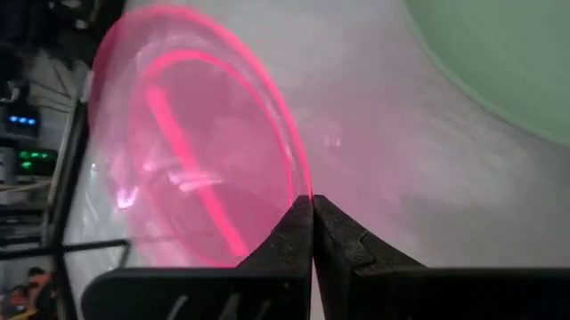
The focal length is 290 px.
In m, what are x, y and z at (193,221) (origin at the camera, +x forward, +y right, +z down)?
(0.173, -0.056, 0.035)

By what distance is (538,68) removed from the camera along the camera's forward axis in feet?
0.353

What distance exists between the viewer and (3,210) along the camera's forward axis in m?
2.891

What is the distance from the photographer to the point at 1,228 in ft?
9.493

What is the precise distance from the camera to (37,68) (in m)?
0.401

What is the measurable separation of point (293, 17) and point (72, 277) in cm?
54.3

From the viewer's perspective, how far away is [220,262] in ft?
0.538

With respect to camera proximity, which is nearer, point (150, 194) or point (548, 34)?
point (548, 34)

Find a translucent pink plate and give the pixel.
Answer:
[197, 151]

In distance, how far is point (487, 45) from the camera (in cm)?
11.9

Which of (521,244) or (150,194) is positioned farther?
(150,194)

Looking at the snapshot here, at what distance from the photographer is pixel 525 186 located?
0.350ft

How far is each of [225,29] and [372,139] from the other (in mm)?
176

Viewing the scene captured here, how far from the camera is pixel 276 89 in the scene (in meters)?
0.201

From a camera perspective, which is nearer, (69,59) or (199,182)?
(199,182)

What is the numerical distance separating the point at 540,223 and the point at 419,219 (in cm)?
4.2

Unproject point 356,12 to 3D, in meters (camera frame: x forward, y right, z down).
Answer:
(0.164, 0.040, -0.086)

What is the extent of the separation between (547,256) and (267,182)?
0.119 meters
